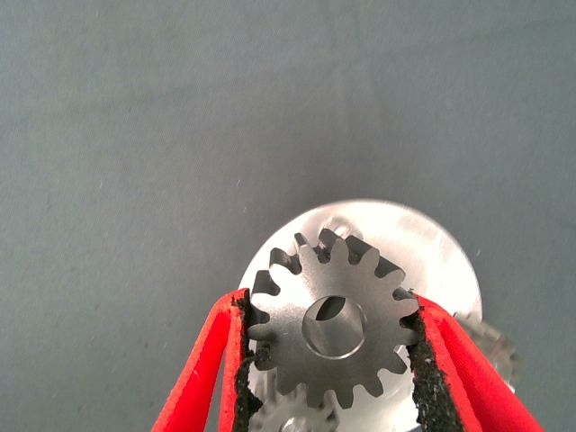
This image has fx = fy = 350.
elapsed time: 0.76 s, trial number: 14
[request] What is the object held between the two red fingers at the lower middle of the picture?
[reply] A metal gear
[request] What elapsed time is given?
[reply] The elapsed time is 0.76 s.
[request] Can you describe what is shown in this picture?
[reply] A gripper with red fingers is holding a toothed metal part above a round, pale metallic plate on a dark grey surface.
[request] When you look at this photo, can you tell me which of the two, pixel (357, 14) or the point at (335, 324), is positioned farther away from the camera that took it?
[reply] Pixel (357, 14)
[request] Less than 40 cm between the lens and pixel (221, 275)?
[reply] Yep
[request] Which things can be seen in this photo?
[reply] A metal gear, red gripper fingers with black tips, a round silvery plate with other metal parts, and a grey surface.
